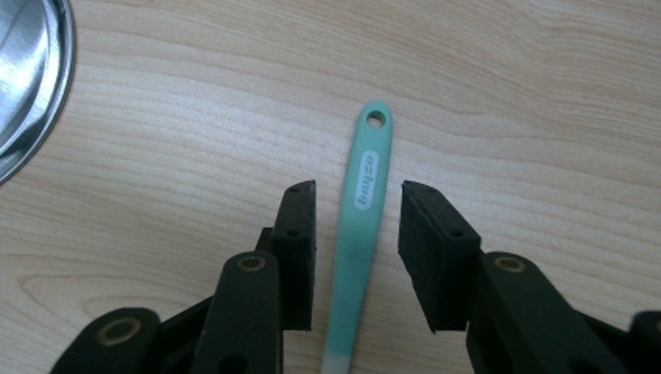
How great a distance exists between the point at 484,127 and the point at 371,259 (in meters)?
0.08

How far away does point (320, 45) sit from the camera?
0.500 feet

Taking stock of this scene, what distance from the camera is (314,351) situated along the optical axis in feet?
0.46

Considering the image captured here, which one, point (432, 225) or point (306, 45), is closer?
point (432, 225)

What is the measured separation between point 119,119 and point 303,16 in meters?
0.09

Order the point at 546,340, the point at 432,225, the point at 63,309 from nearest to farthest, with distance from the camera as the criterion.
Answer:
the point at 546,340, the point at 432,225, the point at 63,309

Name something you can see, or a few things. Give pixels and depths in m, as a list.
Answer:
- mint-green utensil handle (360, 226): 0.140 m

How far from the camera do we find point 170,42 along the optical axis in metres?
0.15

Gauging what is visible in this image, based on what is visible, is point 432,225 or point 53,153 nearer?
point 432,225

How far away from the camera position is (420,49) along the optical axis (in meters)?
0.15

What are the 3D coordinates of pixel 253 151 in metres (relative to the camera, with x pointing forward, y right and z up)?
(0.148, -0.033, 0.015)

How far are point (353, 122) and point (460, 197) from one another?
0.06m

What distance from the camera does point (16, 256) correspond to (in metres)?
0.14

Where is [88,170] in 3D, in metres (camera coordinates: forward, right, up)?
(0.147, -0.105, 0.007)

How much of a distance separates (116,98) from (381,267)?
0.14 m

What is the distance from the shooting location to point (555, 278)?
0.474ft

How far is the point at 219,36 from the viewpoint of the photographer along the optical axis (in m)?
0.15

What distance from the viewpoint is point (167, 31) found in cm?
15.3
